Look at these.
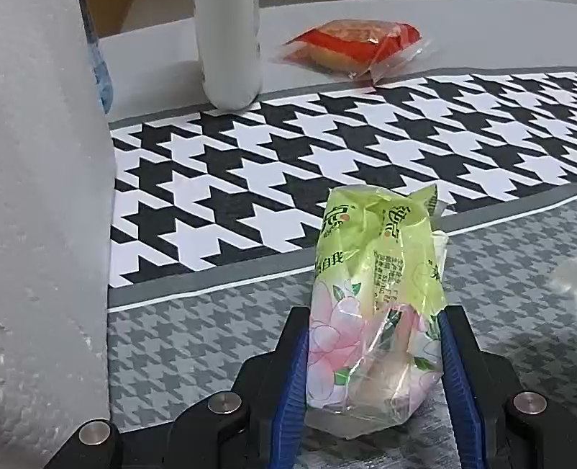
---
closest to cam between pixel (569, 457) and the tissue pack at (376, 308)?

pixel (569, 457)

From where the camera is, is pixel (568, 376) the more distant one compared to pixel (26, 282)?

yes

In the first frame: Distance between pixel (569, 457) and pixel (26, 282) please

124mm

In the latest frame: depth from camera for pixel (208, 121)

245mm

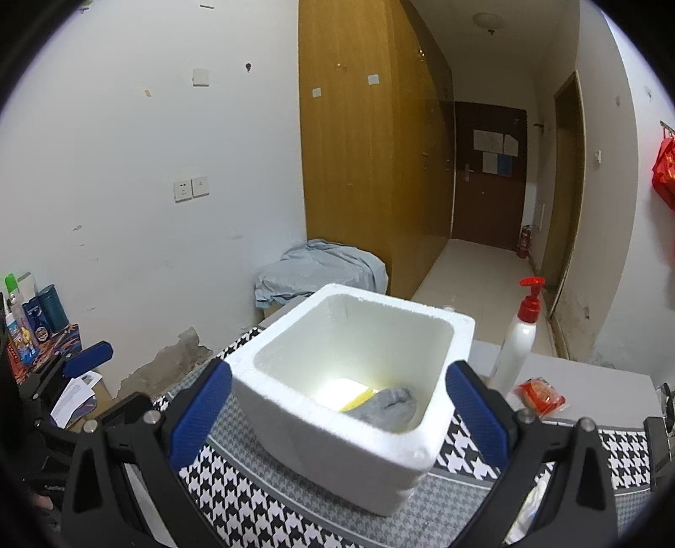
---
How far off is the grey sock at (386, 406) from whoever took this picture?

286mm

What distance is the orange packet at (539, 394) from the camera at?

275mm

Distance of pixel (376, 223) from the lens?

1384mm

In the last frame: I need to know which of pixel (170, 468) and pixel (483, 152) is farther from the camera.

pixel (483, 152)

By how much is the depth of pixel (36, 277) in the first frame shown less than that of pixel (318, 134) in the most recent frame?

1206mm

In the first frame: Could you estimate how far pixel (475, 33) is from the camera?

322mm

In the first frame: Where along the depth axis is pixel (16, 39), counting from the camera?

102mm

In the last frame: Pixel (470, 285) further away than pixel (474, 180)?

no

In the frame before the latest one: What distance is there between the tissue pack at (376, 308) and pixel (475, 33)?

310mm

